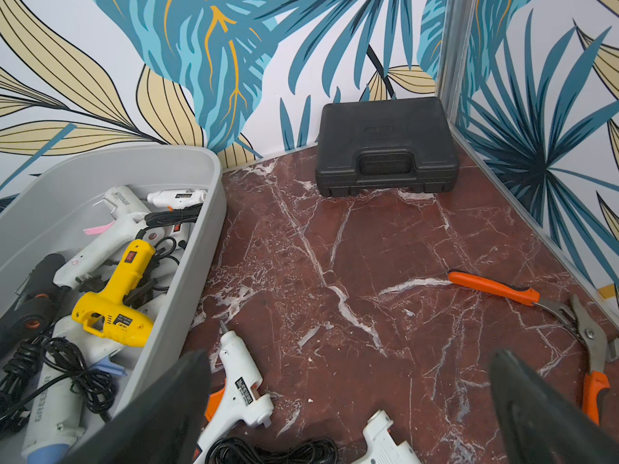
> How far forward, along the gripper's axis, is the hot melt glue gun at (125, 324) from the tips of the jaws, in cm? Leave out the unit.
18.8
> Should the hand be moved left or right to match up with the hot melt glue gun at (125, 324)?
left
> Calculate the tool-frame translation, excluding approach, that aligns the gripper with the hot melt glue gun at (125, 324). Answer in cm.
left by 26.9 / down by 19.7
